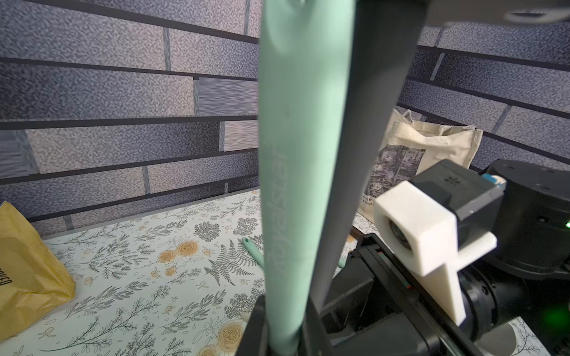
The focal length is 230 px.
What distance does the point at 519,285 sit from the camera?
0.171m

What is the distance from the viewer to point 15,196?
398mm

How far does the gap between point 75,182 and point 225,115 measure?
335 mm

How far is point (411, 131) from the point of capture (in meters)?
0.517

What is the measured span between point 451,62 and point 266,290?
0.830 m

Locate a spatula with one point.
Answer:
[289, 185]

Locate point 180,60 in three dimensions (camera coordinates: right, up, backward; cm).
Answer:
(-21.5, 22.5, -45.8)

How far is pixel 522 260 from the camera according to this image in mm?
153

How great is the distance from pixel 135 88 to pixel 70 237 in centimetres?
30.1

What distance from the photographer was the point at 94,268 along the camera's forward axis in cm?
39.5

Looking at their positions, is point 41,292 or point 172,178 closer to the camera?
point 41,292

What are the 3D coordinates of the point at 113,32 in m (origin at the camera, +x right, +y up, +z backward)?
(-0.294, 0.233, -0.379)

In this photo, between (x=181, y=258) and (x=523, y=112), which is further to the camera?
(x=523, y=112)

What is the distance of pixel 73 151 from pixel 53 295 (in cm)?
23.7

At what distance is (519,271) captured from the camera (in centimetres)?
15.5

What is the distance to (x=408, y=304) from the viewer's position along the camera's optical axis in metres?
0.141

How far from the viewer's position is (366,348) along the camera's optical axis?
0.415ft

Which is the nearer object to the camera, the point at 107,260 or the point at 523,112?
the point at 107,260
